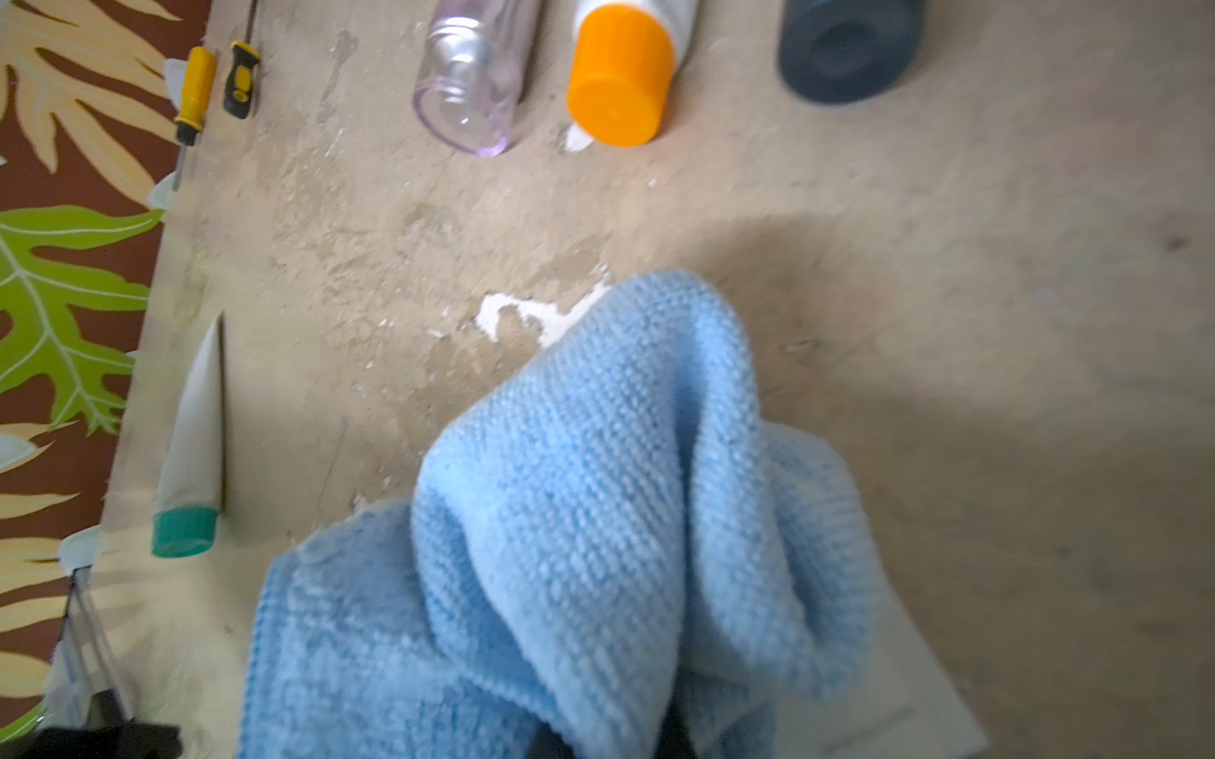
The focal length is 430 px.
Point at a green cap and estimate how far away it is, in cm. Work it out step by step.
Location: (183, 528)
Edges: (184, 506), (184, 556)
Size in pixels = 556 − 506 = 50 px
Actual size ≈ 2.9 cm
Distance from the camera = focal length × actual size ÷ size in pixels = 430 × 2.9 ÷ 50 = 24.9 cm
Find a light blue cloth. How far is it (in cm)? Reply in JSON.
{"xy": [576, 557], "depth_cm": 6.5}
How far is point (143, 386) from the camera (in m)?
0.43
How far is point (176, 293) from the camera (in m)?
0.40
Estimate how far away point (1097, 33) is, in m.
0.08
